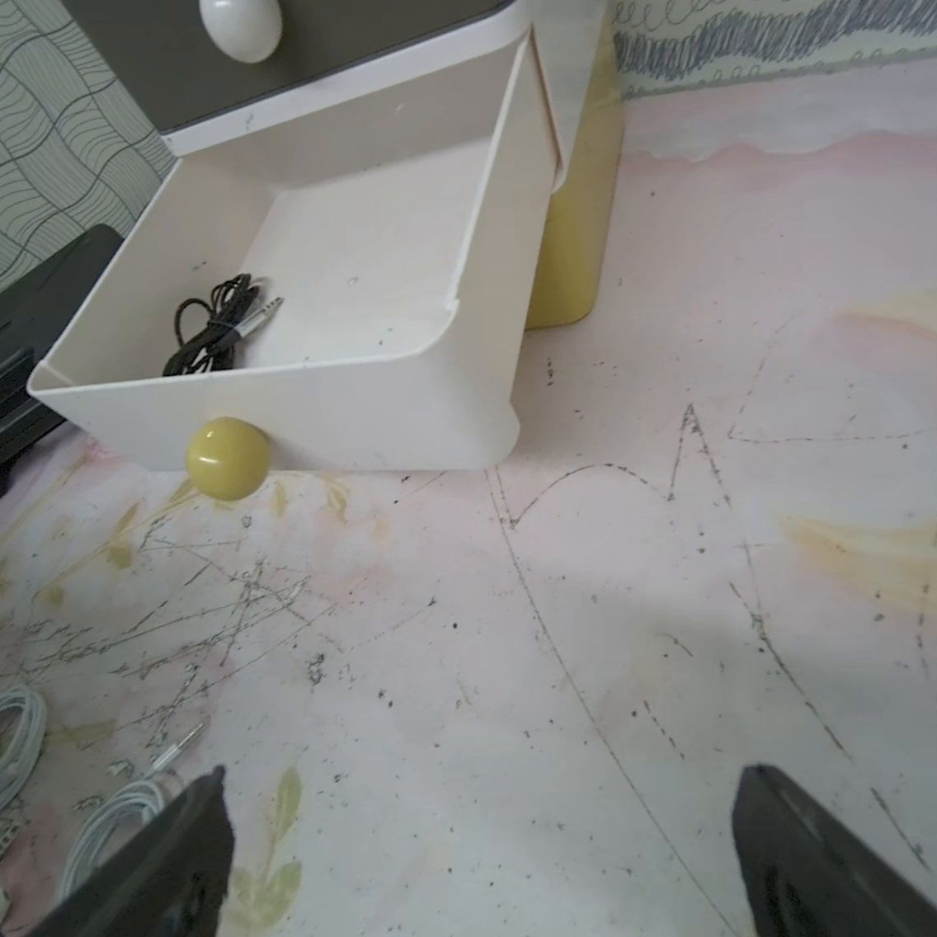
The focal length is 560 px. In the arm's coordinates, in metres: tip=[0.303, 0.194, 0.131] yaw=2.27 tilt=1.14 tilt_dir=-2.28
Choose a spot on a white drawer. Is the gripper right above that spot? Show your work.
White drawer: pixel (380, 204)
Spot straight below the gripper: (597, 868)
Offset right in the image ~ -0.069 m
Offset up in the image ~ 0.274 m
Image right, in the arm's axes = (cos(yaw), sin(yaw)) = (cos(2.27), sin(2.27)) = (-0.644, 0.765)
Image up, in the arm's axes = (-sin(yaw), cos(yaw)) = (-0.765, -0.644)
Move = offset right * image right + offset up * image up = -0.069 * (-0.644, 0.765) + 0.274 * (-0.765, -0.644) = (-0.165, -0.229) m
Goal = tip + move = (0.303, 0.194) + (-0.165, -0.229) = (0.138, -0.035) m
Length of the move = sqrt((-0.165)**2 + (-0.229)**2) = 0.282 m
Lined up (within 0.02 m)? 0.282 >= 0.02, so no
